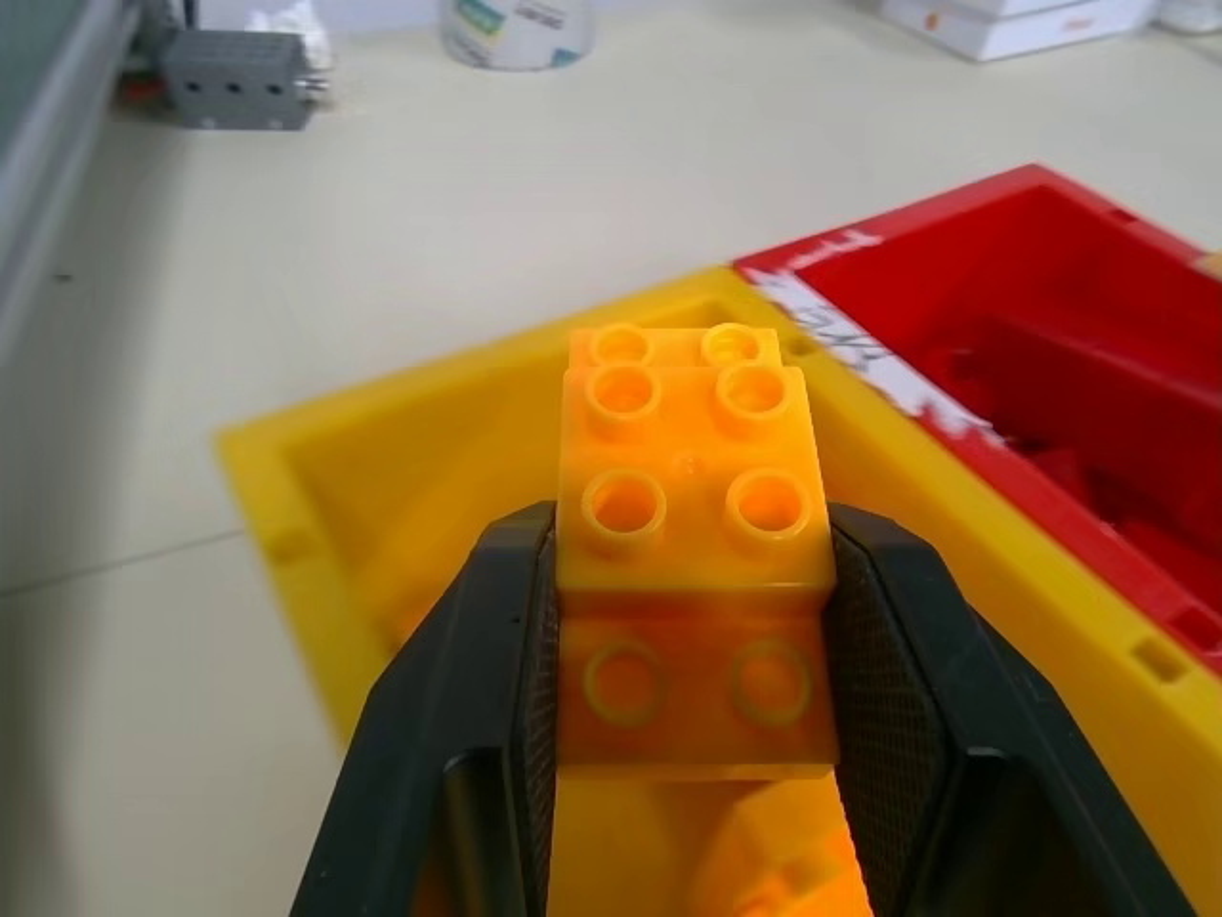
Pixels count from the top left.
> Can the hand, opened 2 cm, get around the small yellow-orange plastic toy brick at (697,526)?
No
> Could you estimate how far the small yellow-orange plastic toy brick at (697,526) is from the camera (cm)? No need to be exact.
9 cm
